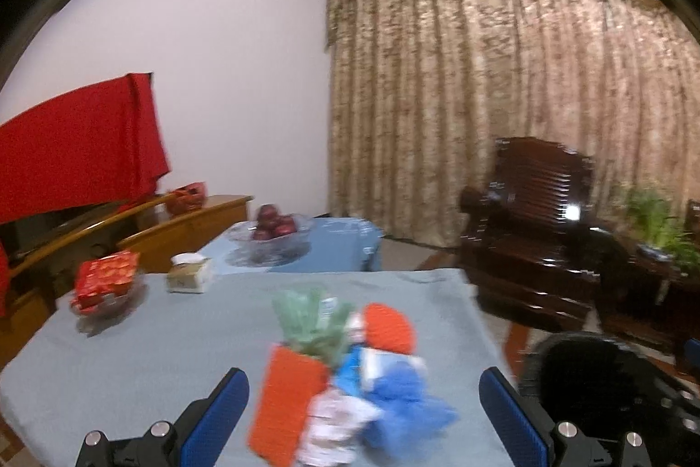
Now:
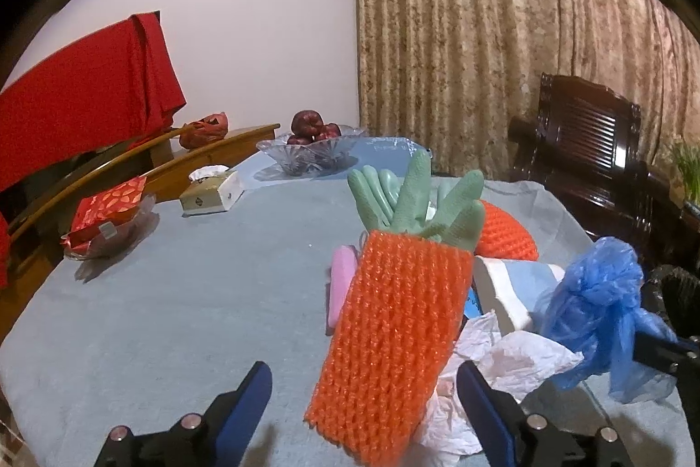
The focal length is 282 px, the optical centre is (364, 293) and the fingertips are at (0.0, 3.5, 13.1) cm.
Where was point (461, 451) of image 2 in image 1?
[318, 465]
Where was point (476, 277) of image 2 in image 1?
[358, 363]
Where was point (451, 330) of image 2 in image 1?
[313, 398]
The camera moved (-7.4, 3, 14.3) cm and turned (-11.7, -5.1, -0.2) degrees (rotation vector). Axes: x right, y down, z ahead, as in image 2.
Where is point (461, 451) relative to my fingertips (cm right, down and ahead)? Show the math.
Match in image 1: (318, 465)
Lens distortion: too large to triangulate
Depth by eye: about 13.6 cm
Right of the camera: about 5.5 cm
Down from the camera: about 9.0 cm
Offset = (right, down, depth) - fingertips = (5.5, 9.0, 13.6) - (0.0, 3.5, 13.1) = (5.5, 5.5, 0.5) cm
Would closing now pinch that exact spot? no
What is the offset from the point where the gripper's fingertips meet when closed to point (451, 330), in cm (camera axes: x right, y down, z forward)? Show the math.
Match in image 1: (313, 398)
Lens distortion: too large to triangulate
Depth by eye: about 13.7 cm
Right of the camera: about 4.4 cm
Down from the camera: about 1.9 cm
Offset = (right, down, depth) - fingertips = (4.4, 1.9, 13.7) - (0.0, 3.5, 13.1) = (4.4, -1.6, 0.6) cm
Would closing now pinch that exact spot? maybe
